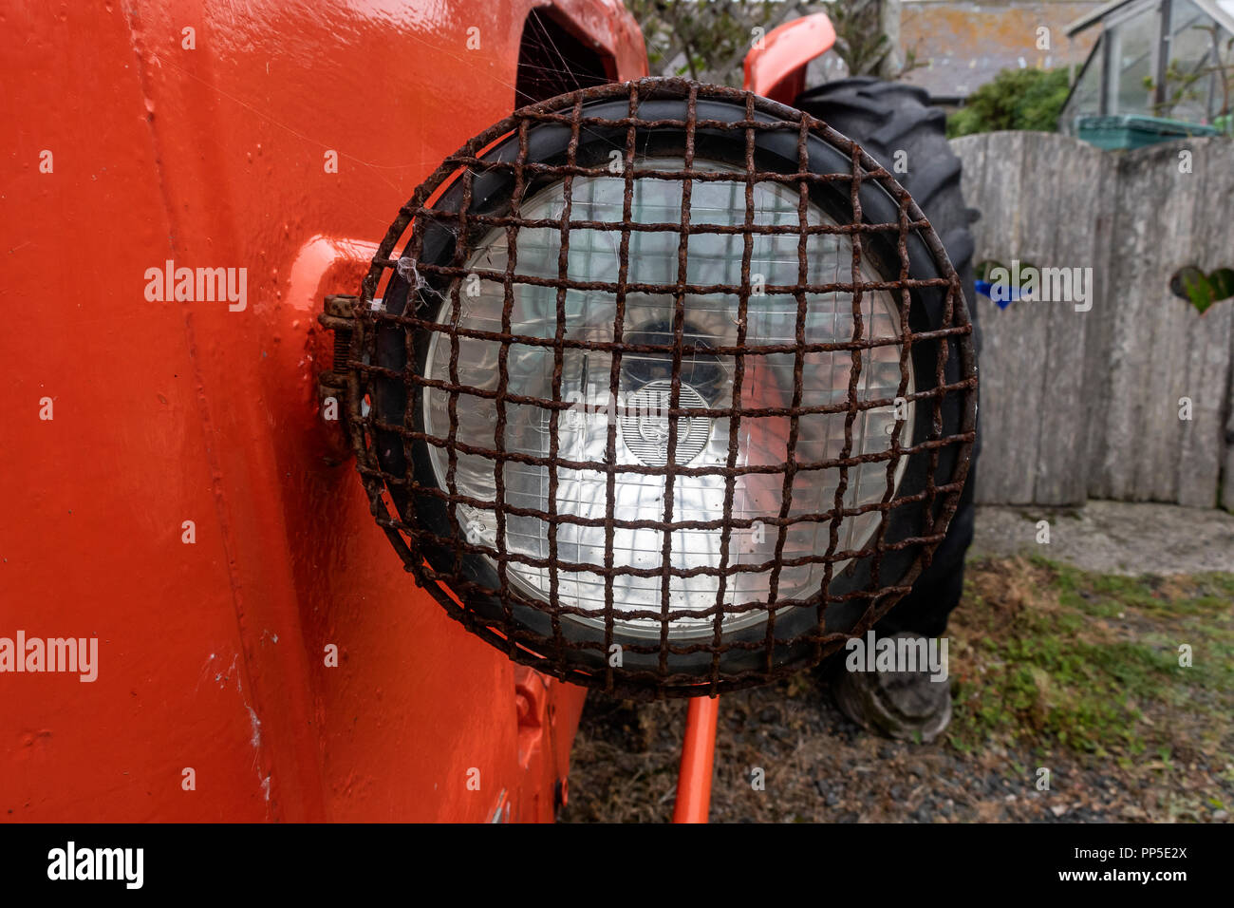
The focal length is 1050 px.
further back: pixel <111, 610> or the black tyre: the black tyre
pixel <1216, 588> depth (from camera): 300 cm
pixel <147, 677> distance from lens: 92 cm
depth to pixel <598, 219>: 102 cm
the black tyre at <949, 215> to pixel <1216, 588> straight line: 162 cm
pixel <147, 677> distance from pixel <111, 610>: 7 cm
